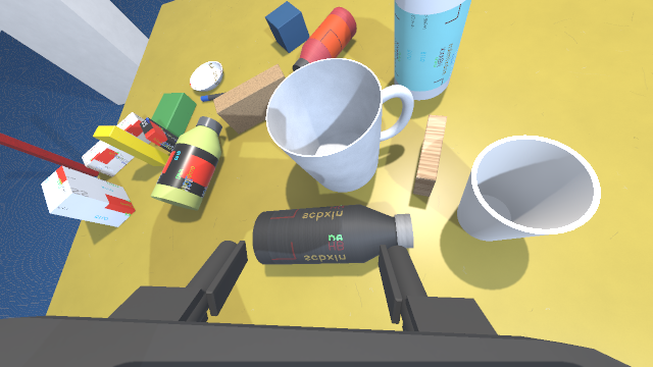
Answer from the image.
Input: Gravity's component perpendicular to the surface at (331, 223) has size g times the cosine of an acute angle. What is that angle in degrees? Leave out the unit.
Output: 9
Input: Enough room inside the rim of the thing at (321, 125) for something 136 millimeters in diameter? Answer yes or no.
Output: No.
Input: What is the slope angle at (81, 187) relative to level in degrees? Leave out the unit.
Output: 90
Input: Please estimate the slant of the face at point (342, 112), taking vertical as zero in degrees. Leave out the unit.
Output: 6
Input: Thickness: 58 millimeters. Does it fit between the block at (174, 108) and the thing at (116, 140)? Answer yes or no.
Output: No.
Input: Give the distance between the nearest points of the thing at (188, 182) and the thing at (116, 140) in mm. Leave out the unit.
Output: 46
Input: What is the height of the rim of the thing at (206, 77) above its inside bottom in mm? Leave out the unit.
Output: 9
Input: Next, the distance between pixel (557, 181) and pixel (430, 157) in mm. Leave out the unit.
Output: 85
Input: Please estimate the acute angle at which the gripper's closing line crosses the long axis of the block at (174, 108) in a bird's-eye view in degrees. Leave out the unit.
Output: 81
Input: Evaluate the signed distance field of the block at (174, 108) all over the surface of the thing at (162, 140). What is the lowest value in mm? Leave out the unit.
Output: 8
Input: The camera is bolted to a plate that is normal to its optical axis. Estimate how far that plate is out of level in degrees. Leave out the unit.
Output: 27
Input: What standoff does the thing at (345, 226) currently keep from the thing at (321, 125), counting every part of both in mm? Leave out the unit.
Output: 22
